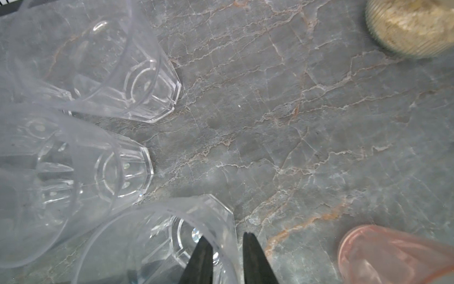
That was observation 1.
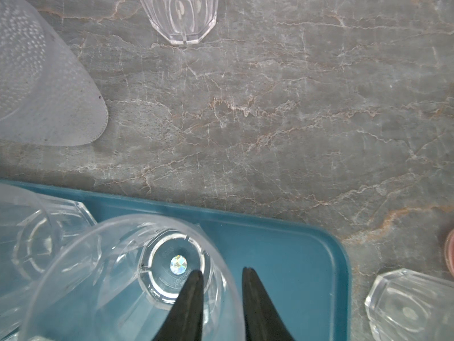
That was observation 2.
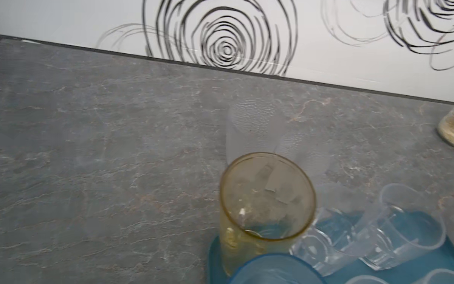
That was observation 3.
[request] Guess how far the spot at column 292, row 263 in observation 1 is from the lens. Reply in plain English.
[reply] In camera coordinates, the spot at column 292, row 263 in observation 1 has a depth of 0.158 m.
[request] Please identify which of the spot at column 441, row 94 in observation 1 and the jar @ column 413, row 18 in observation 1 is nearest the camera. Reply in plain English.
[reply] Looking at the spot at column 441, row 94 in observation 1 and the jar @ column 413, row 18 in observation 1, what sits nearer the lens is the jar @ column 413, row 18 in observation 1.
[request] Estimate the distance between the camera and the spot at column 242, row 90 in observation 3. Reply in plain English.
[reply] From where the picture was taken, the spot at column 242, row 90 in observation 3 is about 0.522 m away.
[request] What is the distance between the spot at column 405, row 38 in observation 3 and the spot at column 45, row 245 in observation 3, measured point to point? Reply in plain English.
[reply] Between the spot at column 405, row 38 in observation 3 and the spot at column 45, row 245 in observation 3, the distance is 0.736 m.
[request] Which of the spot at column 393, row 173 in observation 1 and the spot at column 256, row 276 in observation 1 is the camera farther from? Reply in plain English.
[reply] Of the two, the spot at column 393, row 173 in observation 1 and the spot at column 256, row 276 in observation 1, the farther is the spot at column 393, row 173 in observation 1.
